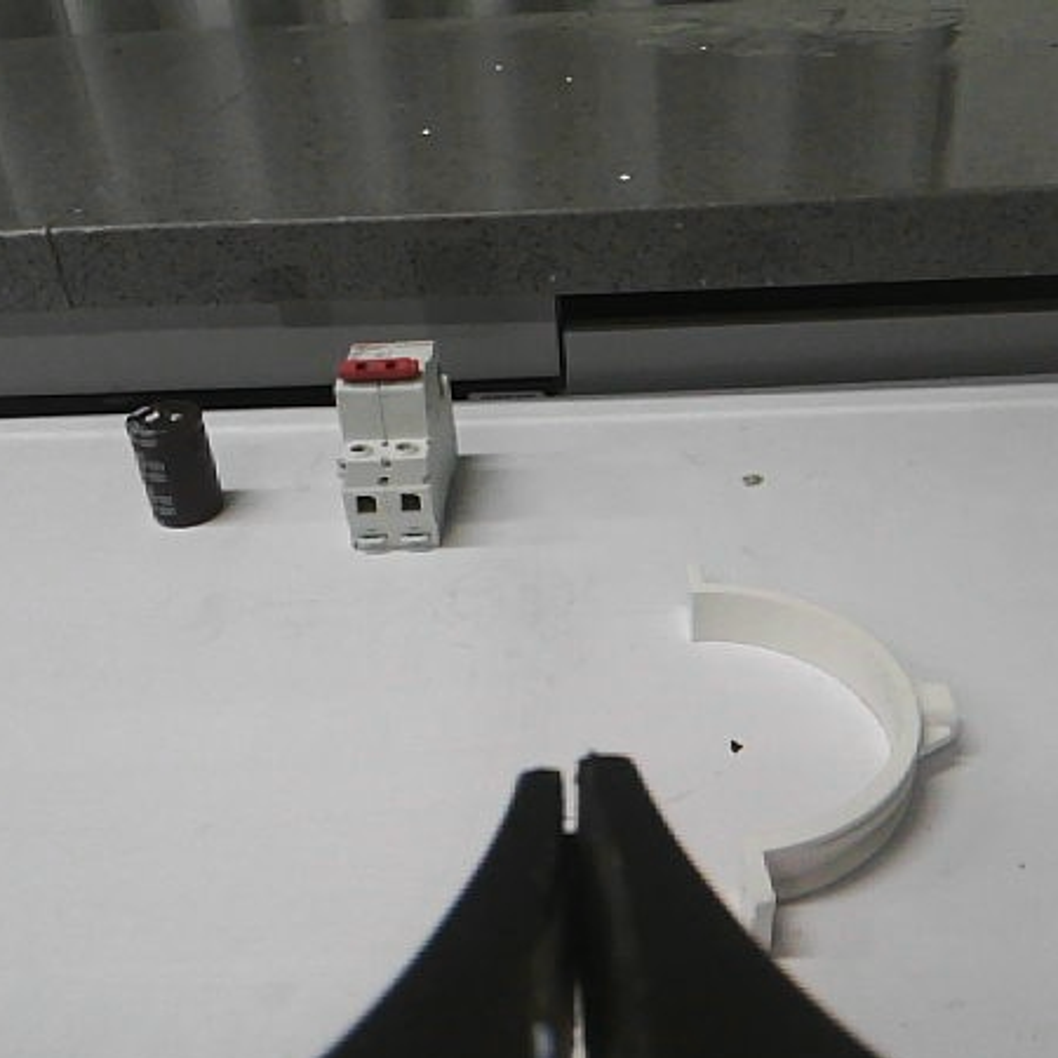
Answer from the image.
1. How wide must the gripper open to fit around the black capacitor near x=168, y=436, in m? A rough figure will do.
0.03 m
